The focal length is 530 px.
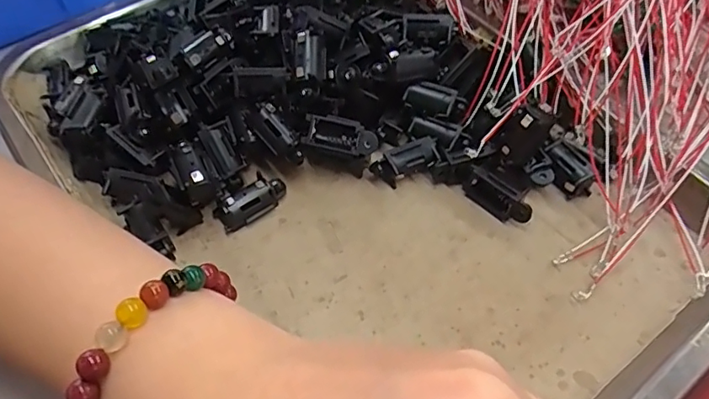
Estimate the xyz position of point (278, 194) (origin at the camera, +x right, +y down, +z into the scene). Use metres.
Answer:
(-0.038, -0.002, 0.269)

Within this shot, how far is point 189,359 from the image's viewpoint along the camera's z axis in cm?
14.1

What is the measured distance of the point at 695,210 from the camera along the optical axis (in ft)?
0.833

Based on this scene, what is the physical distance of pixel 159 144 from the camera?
258 millimetres

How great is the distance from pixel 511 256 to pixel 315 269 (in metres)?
0.093

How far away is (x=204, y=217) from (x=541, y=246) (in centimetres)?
16.6

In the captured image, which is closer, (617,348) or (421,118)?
(617,348)

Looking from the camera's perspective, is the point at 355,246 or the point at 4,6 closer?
the point at 355,246

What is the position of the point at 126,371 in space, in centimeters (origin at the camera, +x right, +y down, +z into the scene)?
(-6.0, 4.5, 14.1)

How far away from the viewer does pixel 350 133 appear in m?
0.264

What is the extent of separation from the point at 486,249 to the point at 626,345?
7.1 cm

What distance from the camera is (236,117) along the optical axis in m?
0.267

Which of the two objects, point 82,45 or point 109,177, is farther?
point 82,45

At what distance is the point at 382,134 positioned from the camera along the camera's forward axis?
28.2 cm

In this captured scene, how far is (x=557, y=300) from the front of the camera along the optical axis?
0.243m

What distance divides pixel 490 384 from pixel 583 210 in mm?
187

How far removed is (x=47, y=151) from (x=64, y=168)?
0.54 inches

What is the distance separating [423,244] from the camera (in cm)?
25.6

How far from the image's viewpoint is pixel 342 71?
10.58 inches

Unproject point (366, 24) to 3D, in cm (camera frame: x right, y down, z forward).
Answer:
(0.7, -9.6, 29.2)

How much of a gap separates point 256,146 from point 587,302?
0.565 ft

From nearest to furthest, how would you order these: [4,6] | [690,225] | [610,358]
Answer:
1. [610,358]
2. [690,225]
3. [4,6]

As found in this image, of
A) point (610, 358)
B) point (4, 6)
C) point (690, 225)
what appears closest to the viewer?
point (610, 358)
